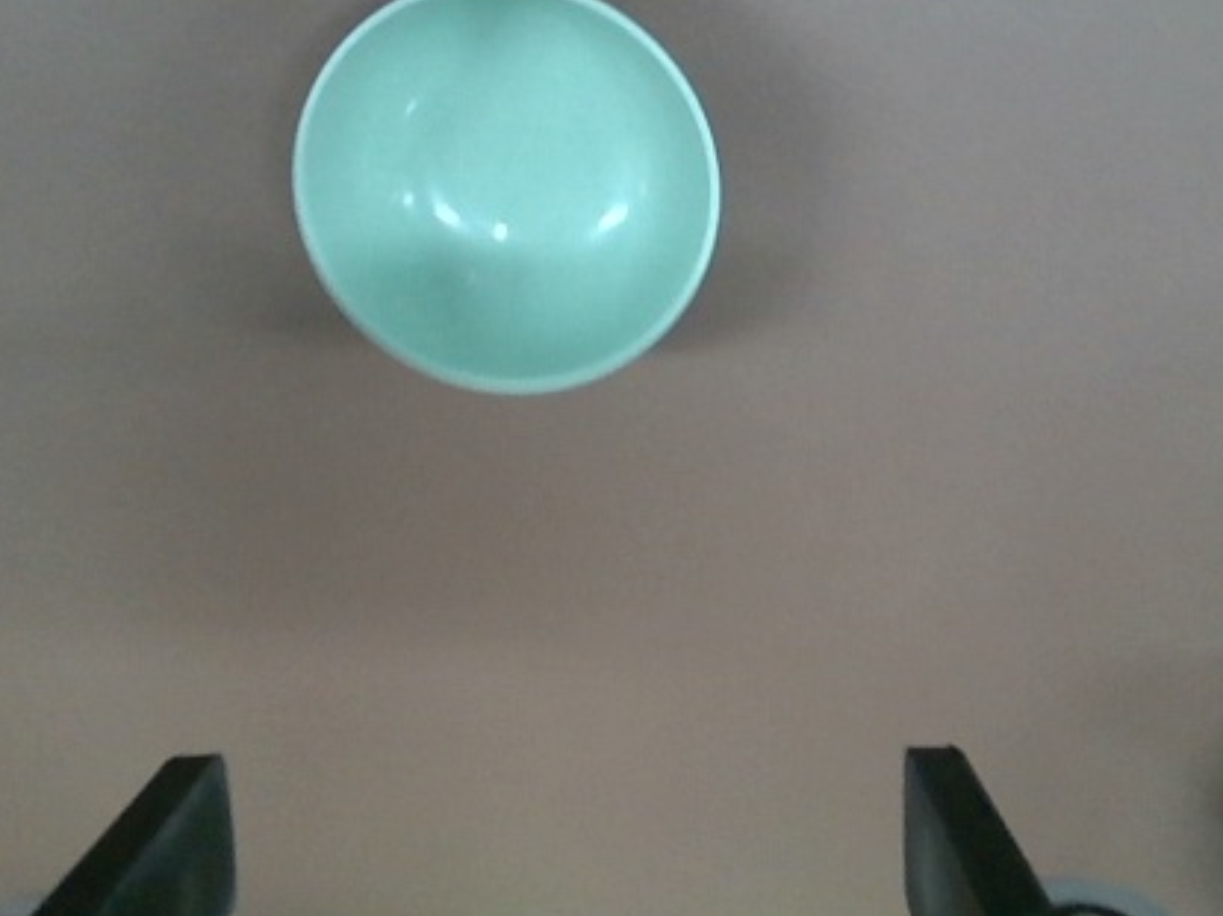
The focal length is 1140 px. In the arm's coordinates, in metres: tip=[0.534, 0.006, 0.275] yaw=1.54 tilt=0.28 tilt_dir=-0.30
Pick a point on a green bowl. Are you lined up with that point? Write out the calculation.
Green bowl: at (505, 160)
Spot straight below the gripper: (661, 257)
Error right in the image: about -0.055 m
Error up in the image: about 0.027 m
Image right, in the arm's axes = (cos(yaw), sin(yaw)) = (cos(1.54), sin(1.54)) = (0.031, 1.000)
Image up, in the arm's axes = (-sin(yaw), cos(yaw)) = (-1.000, 0.031)
Move = error right * image right + error up * image up = -0.055 * (0.031, 1.000) + 0.027 * (-1.000, 0.031) = (-0.029, -0.054) m
New position = tip + move = (0.534, 0.006) + (-0.029, -0.054) = (0.505, -0.048) m
Distance to move = sqrt((-0.029)^2 + (-0.054)^2) = 0.061 m
Lined up (within 0.02 m)? 0.061 >= 0.02, so no
